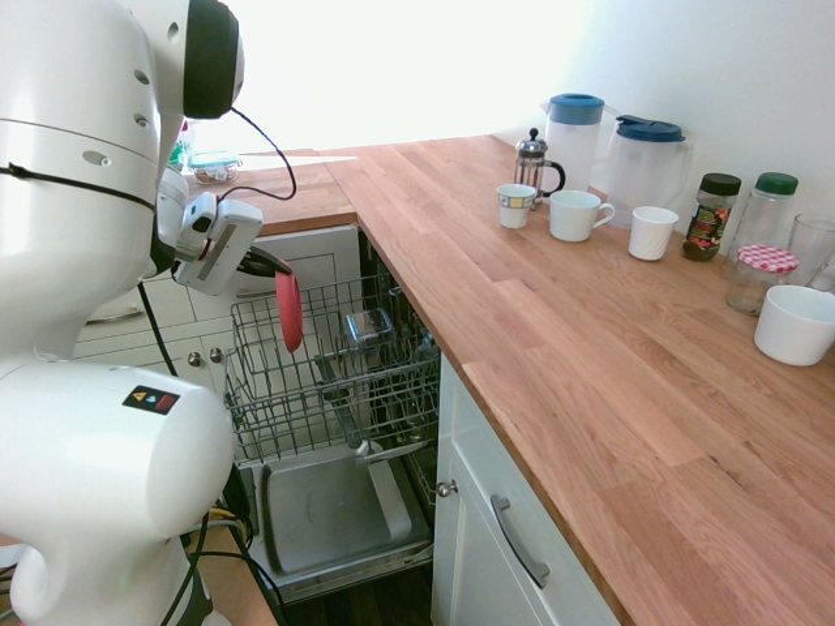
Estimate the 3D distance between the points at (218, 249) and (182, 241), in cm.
7.0
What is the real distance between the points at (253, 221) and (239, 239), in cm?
4.8
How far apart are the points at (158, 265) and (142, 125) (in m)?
0.228
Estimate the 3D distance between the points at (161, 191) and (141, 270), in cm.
12.1
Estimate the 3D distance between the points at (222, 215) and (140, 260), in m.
0.176
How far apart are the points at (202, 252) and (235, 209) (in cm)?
9.7
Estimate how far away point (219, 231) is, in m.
0.882
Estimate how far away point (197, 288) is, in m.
0.958
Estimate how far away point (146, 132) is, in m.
0.576
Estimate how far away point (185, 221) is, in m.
0.852
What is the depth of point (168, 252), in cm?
73.9
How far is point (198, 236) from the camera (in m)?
0.856
